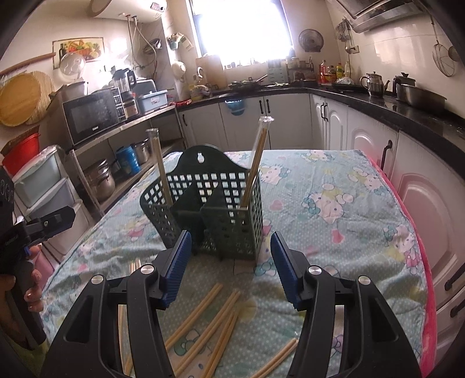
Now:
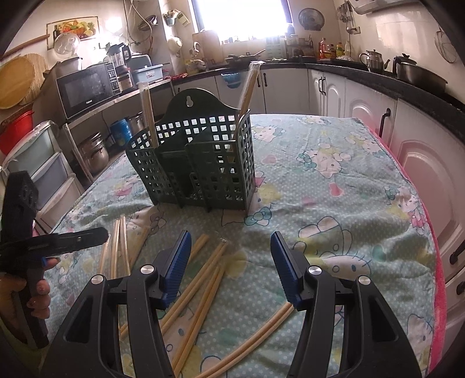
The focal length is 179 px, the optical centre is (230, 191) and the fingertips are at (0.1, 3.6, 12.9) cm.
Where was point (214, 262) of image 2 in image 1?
[228, 308]
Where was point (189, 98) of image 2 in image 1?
[200, 155]
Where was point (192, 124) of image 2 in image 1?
[203, 178]
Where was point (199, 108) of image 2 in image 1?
[210, 165]
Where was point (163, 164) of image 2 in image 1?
[177, 220]
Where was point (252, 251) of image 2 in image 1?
[261, 298]
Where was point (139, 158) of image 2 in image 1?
[153, 211]
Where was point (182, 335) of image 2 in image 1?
[201, 369]
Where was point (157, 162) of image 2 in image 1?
[172, 218]
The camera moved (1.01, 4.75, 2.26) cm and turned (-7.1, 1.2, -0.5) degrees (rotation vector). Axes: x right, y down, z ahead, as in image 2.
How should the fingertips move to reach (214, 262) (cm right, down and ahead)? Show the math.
In image 1: (228, 308)
Lens distortion: too large to triangulate
Depth by eye ≈ 19.2 cm
Right of the camera ≈ -1.9 cm
Down from the camera ≈ 8.1 cm
From the fingertips = (right, down, depth) - fingertips = (-1.9, 8.1, 19.2) - (0.1, 3.6, 12.9) = (-2.0, 4.5, 6.3) cm
Between the fingers? no
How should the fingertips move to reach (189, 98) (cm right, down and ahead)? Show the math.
In image 1: (200, 155)
Lens distortion: too large to triangulate
Depth by eye ≈ 23.2 cm
Right of the camera ≈ -6.1 cm
Down from the camera ≈ -13.6 cm
From the fingertips = (right, down, depth) - fingertips = (-6.1, -13.6, 23.2) - (0.1, 3.6, 12.9) = (-6.2, -17.2, 10.3) cm
Between the fingers? no
